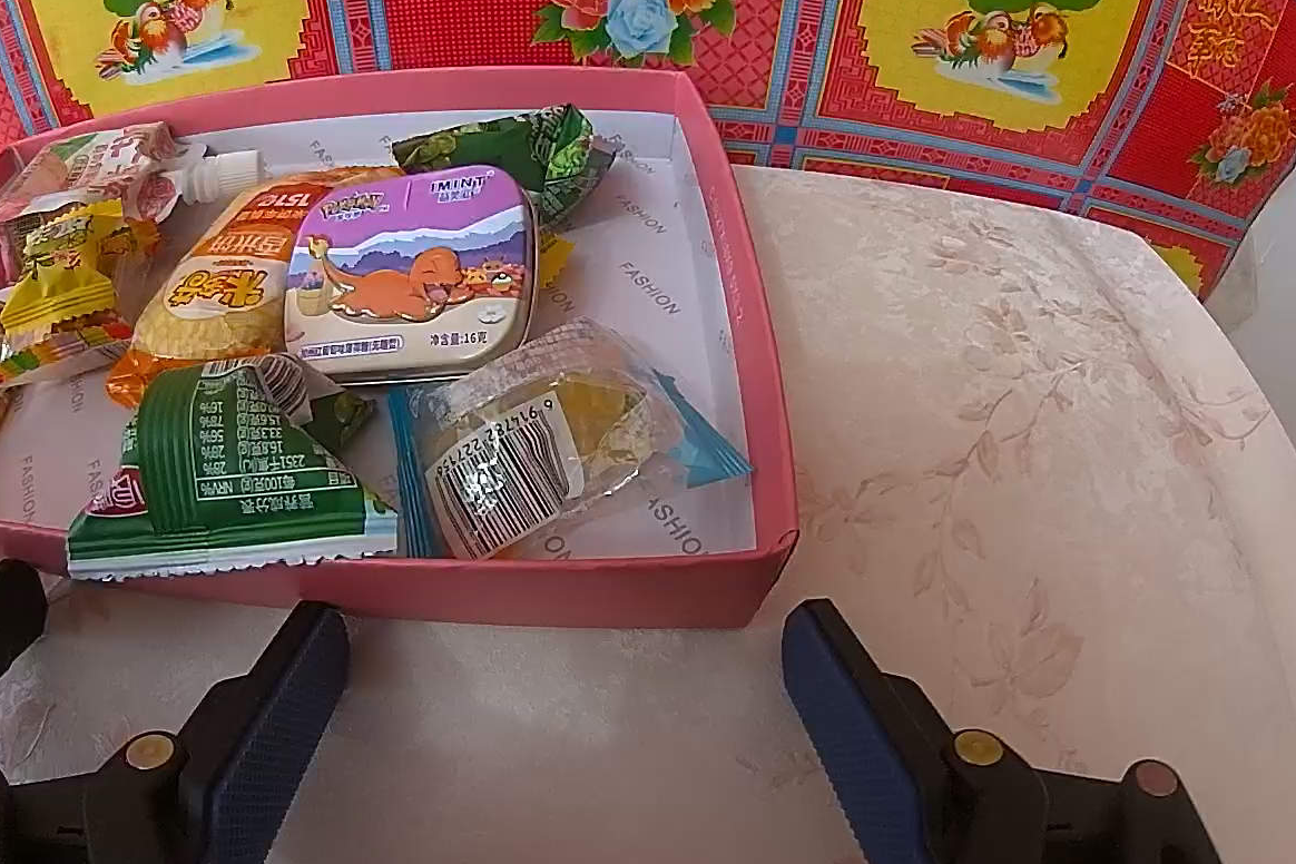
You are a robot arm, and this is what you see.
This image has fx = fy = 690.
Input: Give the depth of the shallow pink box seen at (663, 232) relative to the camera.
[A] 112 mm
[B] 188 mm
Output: B
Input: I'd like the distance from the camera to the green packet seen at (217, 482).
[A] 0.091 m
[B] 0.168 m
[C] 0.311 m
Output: A
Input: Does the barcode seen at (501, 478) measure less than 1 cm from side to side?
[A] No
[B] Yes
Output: A
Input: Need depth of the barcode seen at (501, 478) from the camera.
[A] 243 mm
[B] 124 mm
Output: B
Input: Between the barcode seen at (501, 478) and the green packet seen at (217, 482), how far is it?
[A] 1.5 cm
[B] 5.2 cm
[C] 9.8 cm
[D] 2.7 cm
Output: B
